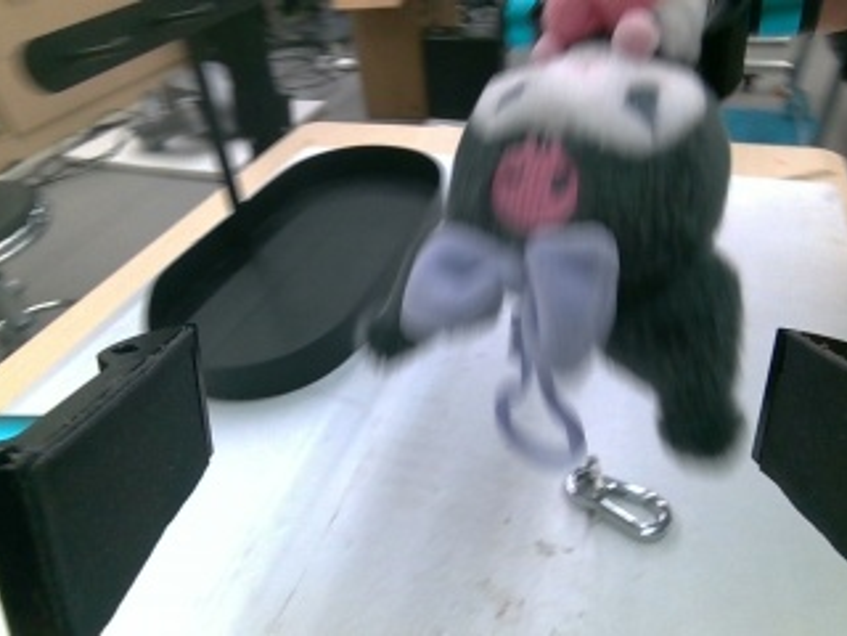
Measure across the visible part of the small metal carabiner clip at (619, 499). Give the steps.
Physical size ≈ 2.1 cm
Endpoints: (608, 519), (629, 482)
Size in the image = √((629 − 608)² + (519 − 482)²) = 43 px
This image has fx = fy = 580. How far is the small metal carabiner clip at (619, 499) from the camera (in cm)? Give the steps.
Distance from the camera = focal length × physical size ÷ size in the image = 580 × 2.1 ÷ 43 = 28.3 cm
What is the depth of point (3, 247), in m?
0.97
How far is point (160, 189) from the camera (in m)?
2.07
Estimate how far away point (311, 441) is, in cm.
31.7
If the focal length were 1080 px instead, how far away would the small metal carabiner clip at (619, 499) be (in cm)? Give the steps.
Distance from the camera = focal length × physical size ÷ size in the image = 1080 × 2.1 ÷ 43 = 52.7 cm
